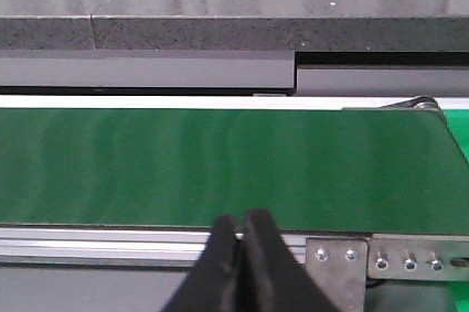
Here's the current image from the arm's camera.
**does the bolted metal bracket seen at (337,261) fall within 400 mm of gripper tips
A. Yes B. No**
A.

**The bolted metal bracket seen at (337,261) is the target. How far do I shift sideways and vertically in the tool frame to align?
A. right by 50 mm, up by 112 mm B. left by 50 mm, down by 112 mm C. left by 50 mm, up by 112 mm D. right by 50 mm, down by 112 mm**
D.

